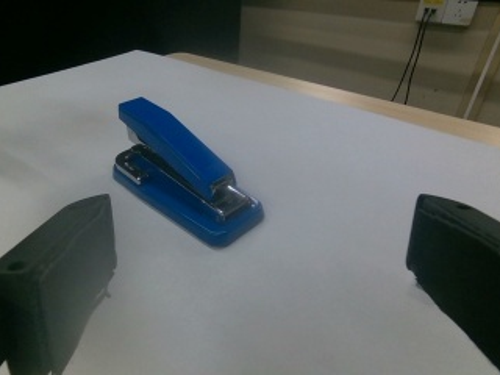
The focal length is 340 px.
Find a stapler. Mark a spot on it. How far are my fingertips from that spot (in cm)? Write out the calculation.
Where the fingertips would meet: pixel (256, 206), depth ≈ 11.2 cm
Stapler: pixel (167, 167), depth ≈ 25.1 cm
Ahead = object depth - fingertip depth = 25.1 - 11.2 = 13.9 cm
Right of the fingertips ≈ -5.4 cm
Down from the fingertips ≈ -2.1 cm
Straight-line distance = √(ahead² + right² + down²) = √(13.9² + (-5.4)² + (-2.1)²) = 15.1 cm
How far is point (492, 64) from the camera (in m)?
1.15
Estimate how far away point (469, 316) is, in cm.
7.3
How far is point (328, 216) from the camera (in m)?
0.24
